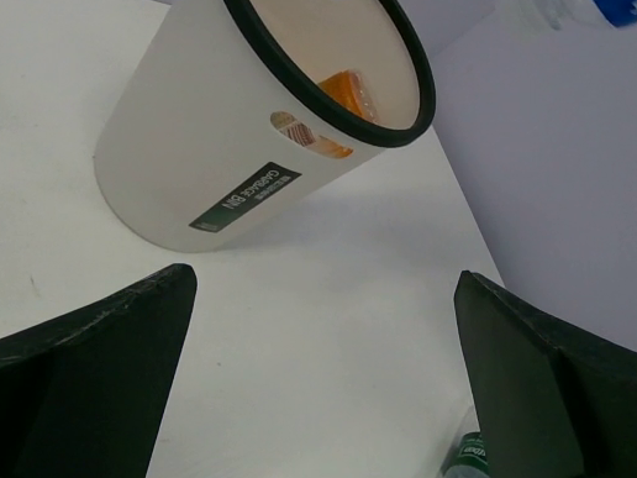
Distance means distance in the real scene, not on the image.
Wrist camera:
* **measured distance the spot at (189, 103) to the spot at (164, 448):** 10.3 in
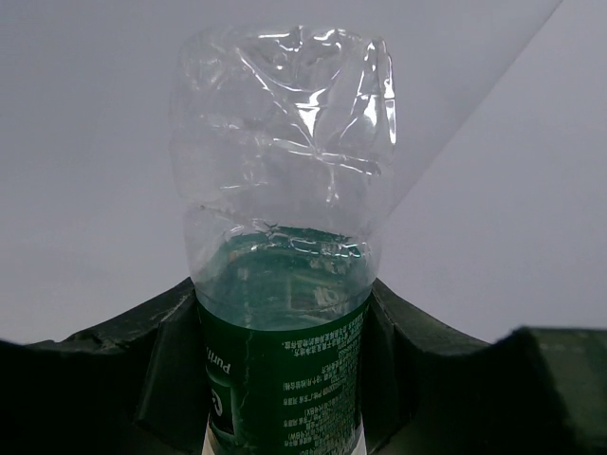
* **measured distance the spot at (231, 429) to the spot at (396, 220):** 27.6 in
